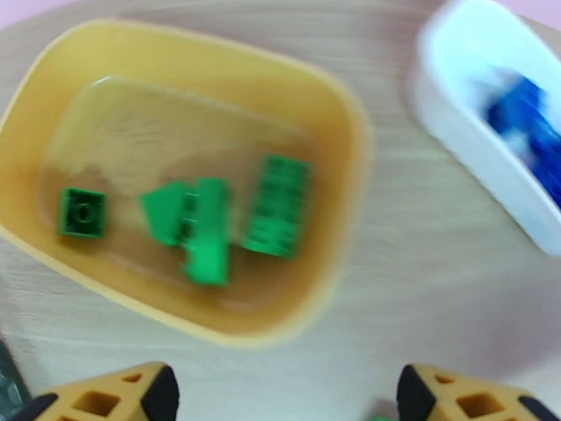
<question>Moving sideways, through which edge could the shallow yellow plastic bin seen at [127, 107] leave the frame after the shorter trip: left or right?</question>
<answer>Left.</answer>
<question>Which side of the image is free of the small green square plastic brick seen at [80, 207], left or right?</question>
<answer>Right.</answer>
